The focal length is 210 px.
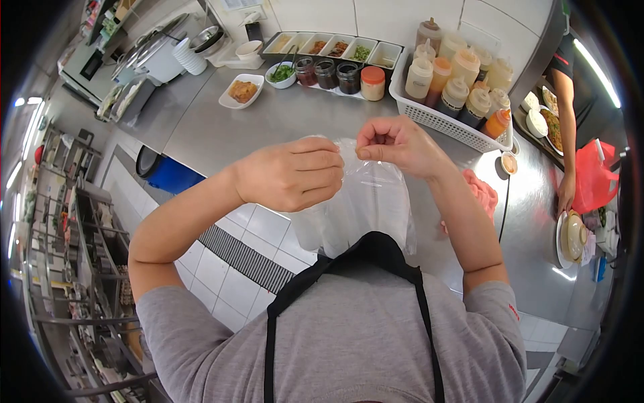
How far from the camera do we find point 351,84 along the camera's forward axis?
504 millimetres

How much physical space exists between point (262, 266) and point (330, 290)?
121.1 centimetres

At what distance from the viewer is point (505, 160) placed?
14.85 inches

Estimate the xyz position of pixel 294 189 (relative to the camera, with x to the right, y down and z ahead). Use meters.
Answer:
(-0.020, -0.010, 0.184)

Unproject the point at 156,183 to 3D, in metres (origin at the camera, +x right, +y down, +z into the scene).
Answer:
(-1.082, -0.116, 1.078)

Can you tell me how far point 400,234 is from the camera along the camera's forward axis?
13.80 inches

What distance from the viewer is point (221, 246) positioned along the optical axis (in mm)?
1415

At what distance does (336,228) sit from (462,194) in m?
0.217

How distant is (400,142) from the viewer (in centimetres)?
21.1

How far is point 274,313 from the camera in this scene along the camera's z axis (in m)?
0.205

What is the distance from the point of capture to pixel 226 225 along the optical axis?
1.456 m

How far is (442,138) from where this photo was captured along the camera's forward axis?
0.458 m

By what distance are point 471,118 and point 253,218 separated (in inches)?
55.98

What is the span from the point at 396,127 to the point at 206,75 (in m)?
0.993

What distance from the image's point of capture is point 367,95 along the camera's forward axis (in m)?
0.498

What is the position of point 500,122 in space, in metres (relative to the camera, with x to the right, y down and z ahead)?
(0.398, -0.171, 0.292)

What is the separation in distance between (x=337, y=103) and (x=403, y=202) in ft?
1.488
